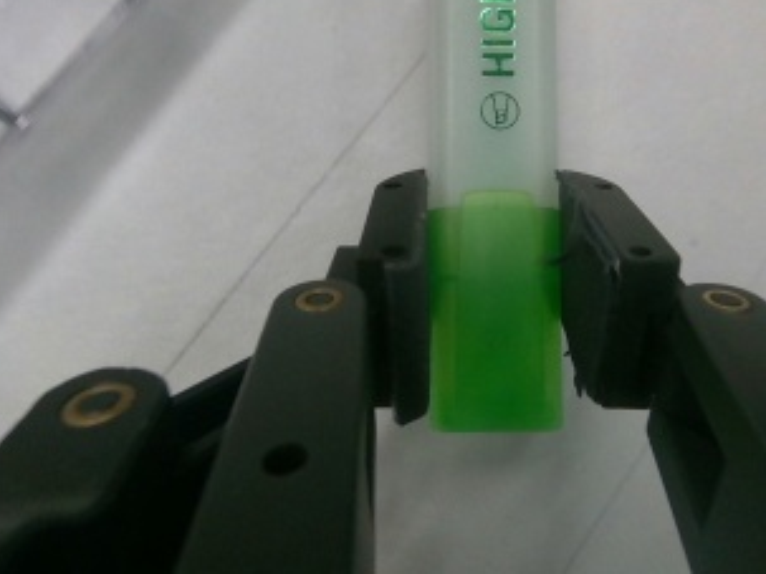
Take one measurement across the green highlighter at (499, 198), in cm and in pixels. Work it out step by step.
Physical span ≈ 2.2 cm
Edge pixels: (428, 200), (554, 198)
Apparent span = √((554 − 428)² + (200 − 198)²) = 126 px
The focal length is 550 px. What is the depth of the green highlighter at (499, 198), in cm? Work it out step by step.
Distance from the camera = focal length × physical span ÷ apparent span = 550 × 2.2 ÷ 126 = 9.6 cm
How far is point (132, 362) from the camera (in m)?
0.119
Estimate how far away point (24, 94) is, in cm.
12.8
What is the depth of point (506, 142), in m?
0.092
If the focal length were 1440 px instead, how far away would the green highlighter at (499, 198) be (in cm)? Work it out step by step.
Distance from the camera = focal length × physical span ÷ apparent span = 1440 × 2.2 ÷ 126 = 25.1 cm
